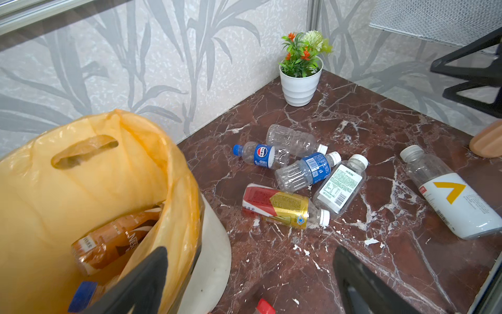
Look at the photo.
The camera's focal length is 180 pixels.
what's the forward distance to the blue-labelled bottle near (262, 155) from the fingertips along the tool axis
350mm
left or right of the gripper, the blue-labelled bottle near (262, 155)?
right
